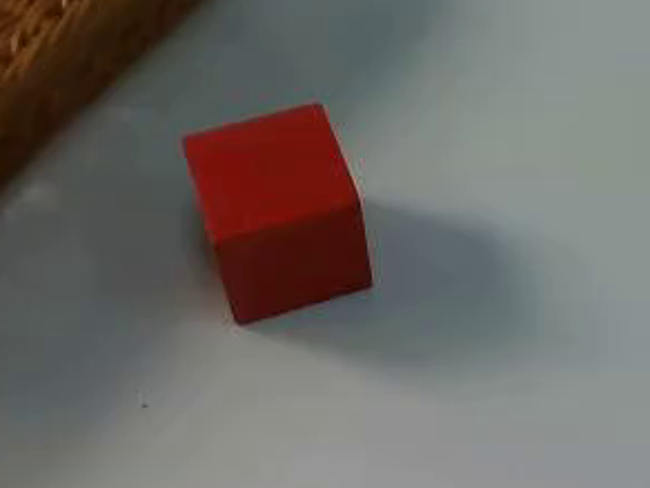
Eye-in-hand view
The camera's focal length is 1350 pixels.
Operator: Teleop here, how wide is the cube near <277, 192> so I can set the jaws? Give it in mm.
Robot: 48
